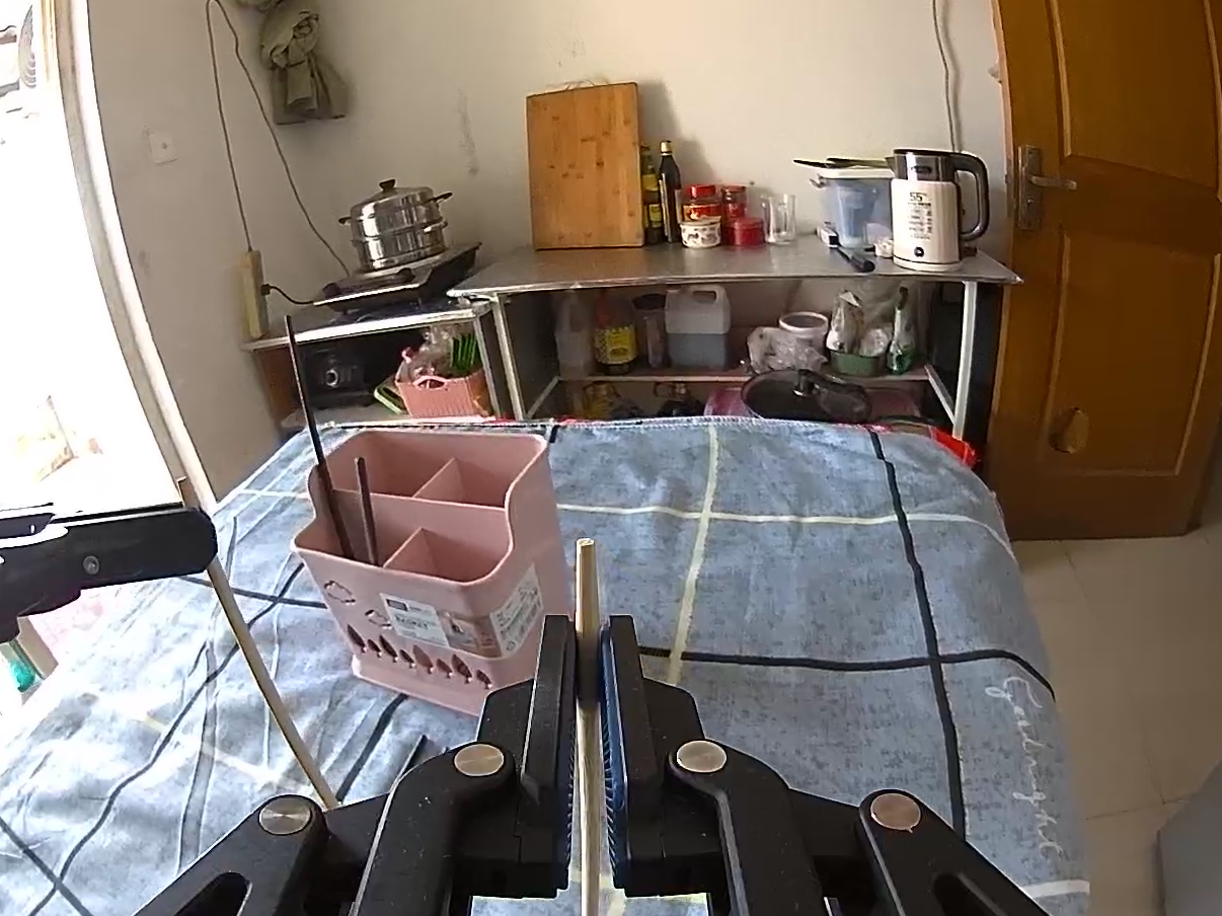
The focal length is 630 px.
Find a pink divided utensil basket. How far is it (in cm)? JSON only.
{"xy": [441, 624], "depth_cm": 32.5}
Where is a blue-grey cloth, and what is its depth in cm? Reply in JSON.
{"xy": [829, 584], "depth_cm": 39.6}
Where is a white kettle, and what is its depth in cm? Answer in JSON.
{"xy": [930, 218], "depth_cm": 96.8}
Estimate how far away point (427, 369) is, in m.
1.449
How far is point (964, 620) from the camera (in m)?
0.338
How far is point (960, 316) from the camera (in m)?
1.205
